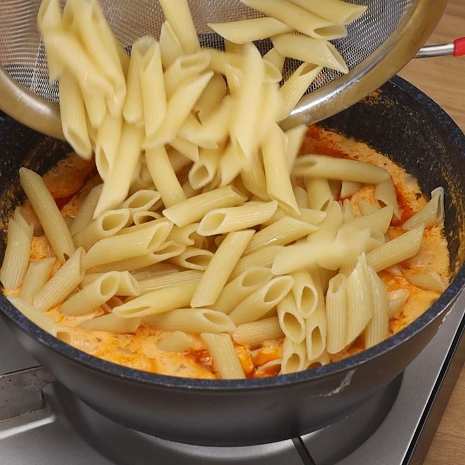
Can you estimate how wide the cooked penne noodle at [247, 103] actually is (cm)? Roughly is fine. Reply in plain English.
=> Approximately 1 cm.
Quick question, how long is the penne pasta at [47, 214] (cm)? Roughly is fine. Reply in plain English.
=> 5 cm.
How far is the cooked penne noodle at [247, 103] from me, looking through this camera (cm)? Roughly is fine. Reply in plain English.
=> The depth is 54 cm.
Hey, how wide's the penne pasta at [47, 214] (cm)? Roughly is fine. Reply in plain English.
=> About 1 cm across.
